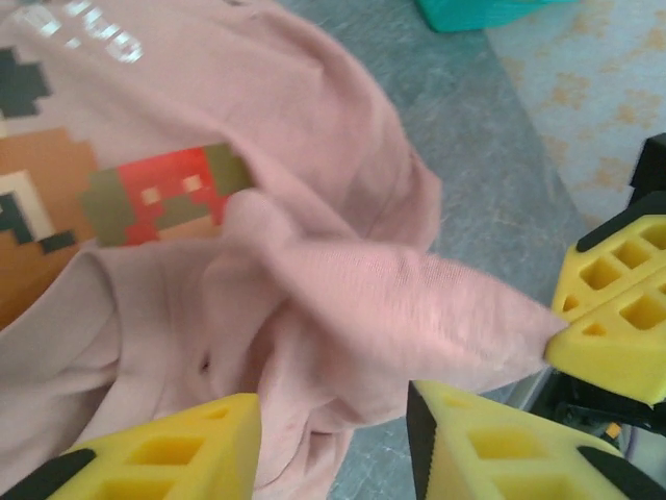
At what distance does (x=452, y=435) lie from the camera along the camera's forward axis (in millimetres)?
65

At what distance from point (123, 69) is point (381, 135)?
173mm

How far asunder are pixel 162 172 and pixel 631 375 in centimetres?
20.8

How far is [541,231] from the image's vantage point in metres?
0.497

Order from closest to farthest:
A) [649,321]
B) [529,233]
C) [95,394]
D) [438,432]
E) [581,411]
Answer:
[438,432], [649,321], [95,394], [581,411], [529,233]

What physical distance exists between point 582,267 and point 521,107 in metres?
0.506

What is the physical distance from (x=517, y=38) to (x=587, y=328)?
2.067ft

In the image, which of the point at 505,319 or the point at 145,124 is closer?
the point at 505,319

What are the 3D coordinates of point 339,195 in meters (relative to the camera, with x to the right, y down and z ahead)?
(0.008, -0.037, 0.272)

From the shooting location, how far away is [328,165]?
0.881ft

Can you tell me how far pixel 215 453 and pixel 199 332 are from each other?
14.2 cm

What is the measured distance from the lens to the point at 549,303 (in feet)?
1.503

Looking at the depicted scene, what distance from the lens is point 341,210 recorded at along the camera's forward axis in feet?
0.915

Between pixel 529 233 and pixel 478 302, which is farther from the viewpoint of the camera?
pixel 529 233

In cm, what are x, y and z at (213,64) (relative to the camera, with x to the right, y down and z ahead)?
(-6.4, -10.5, 22.9)

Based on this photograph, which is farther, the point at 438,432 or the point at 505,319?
the point at 505,319

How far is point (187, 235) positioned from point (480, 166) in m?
0.358

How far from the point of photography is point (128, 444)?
0.065 m

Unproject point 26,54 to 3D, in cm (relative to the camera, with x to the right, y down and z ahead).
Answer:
(-12.5, -8.2, 16.9)

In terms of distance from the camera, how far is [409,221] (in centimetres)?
32.5

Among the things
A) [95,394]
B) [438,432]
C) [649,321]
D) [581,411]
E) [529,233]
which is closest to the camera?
[438,432]

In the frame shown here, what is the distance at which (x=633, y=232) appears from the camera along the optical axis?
0.144 m

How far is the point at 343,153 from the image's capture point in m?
0.272
